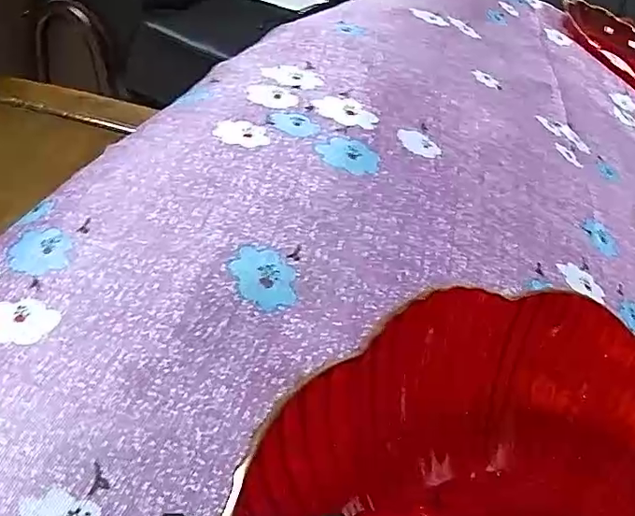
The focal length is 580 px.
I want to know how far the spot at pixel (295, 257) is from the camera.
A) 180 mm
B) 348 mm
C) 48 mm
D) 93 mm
A
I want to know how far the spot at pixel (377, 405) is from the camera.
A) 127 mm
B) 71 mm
A
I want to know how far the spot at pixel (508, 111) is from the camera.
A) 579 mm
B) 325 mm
B
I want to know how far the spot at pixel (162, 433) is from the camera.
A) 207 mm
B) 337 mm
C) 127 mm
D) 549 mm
C
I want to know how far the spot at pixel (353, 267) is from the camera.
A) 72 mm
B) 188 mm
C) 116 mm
B
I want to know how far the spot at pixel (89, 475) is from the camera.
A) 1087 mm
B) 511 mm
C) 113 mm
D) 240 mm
C
